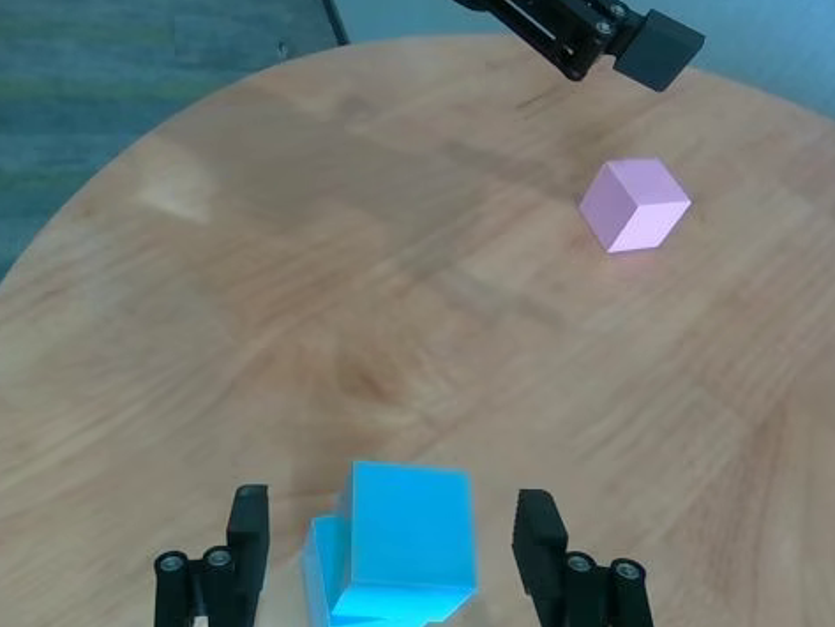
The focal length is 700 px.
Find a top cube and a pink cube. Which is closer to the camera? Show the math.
Top cube: pixel (412, 528), depth ≈ 16.0 cm
Pink cube: pixel (634, 203), depth ≈ 30.4 cm
Depths: 16.0 < 30.4
Answer: top cube
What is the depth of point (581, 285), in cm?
31.2
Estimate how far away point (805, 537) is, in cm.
25.2
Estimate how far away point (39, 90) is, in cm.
147.9
